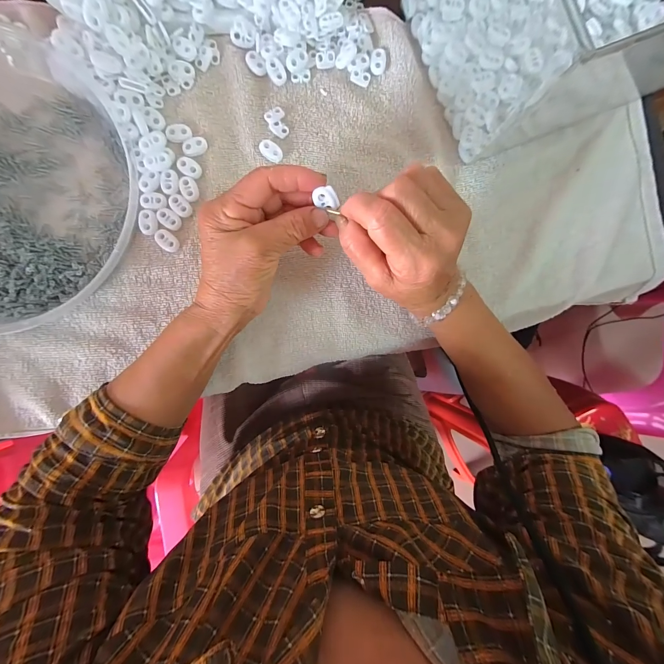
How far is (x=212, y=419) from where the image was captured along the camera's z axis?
0.462m

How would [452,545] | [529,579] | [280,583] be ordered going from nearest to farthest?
[529,579]
[280,583]
[452,545]

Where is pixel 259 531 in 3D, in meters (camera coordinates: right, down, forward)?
(-0.052, 0.143, 0.219)

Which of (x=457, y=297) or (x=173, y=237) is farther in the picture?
(x=173, y=237)

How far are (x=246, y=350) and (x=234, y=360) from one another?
14 millimetres

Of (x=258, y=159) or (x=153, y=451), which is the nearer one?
(x=153, y=451)

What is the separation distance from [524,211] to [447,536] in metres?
0.306

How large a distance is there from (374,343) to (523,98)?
270mm

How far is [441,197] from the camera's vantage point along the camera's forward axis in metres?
0.202

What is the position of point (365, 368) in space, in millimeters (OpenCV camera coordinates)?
(52, 56, 473)

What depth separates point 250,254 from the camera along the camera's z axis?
0.679 ft

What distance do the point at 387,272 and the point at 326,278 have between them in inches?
3.41

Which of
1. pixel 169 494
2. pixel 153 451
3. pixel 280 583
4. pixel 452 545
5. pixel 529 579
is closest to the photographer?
pixel 529 579

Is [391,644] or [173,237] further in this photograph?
[173,237]

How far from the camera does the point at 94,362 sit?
0.896 feet

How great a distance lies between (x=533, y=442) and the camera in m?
0.279

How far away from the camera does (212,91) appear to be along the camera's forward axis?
0.283 meters

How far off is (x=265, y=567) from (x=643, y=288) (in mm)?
457

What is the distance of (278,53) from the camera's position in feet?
0.921

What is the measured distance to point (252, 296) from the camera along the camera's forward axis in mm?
222

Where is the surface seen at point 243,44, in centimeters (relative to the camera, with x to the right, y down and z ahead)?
(-8.2, -26.4, 28.0)

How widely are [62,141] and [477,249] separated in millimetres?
393

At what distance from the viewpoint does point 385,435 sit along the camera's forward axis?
0.404 metres
